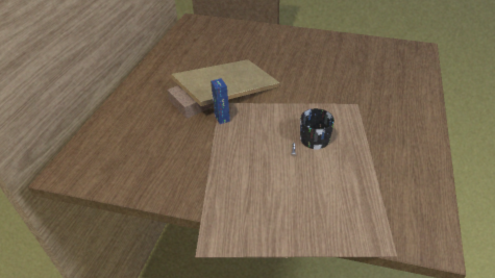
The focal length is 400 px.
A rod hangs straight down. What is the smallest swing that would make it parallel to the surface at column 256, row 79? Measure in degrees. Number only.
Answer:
80
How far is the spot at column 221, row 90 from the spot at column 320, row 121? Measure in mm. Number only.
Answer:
224
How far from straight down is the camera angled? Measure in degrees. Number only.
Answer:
48
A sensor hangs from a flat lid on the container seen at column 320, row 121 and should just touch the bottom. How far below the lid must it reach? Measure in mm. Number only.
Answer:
55
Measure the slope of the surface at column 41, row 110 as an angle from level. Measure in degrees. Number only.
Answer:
90
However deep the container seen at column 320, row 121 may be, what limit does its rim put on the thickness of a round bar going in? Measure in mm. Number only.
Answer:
67
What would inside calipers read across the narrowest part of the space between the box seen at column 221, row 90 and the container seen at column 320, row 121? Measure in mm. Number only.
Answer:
163
